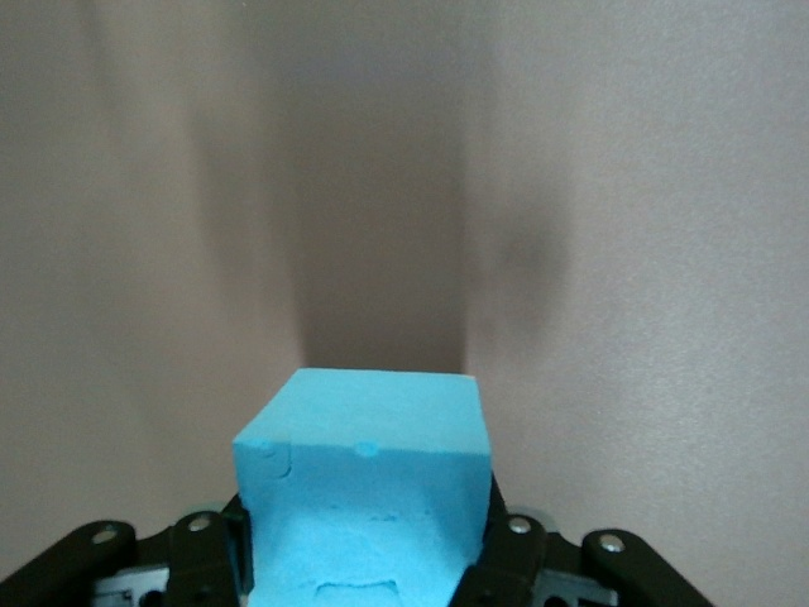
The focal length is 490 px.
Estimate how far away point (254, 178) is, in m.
0.20
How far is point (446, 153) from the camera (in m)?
0.18
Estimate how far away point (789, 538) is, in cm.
17.8
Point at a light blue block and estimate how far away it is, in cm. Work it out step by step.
Position in the image: (363, 467)
Edges: (239, 488), (488, 488)
Size in pixels = 488 - 239 = 249 px
Physical size ~ 6.0 cm
Distance = focal length * physical size / size in pixels = 490 * 6.0 / 249 = 11.8 cm
